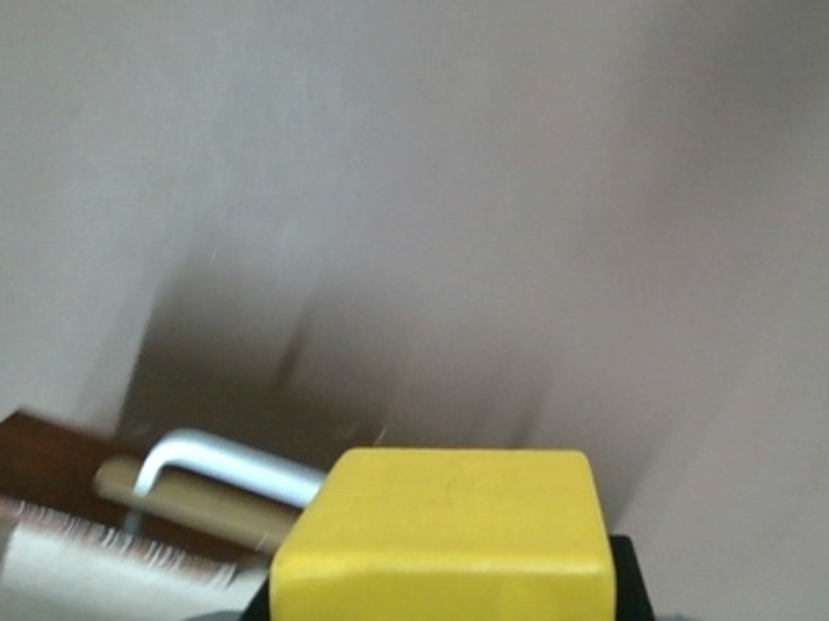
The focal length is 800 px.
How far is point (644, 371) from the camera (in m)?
0.556
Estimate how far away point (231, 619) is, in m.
0.127
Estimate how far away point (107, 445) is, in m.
0.423
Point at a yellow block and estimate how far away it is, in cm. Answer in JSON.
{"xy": [443, 582], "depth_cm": 12.5}
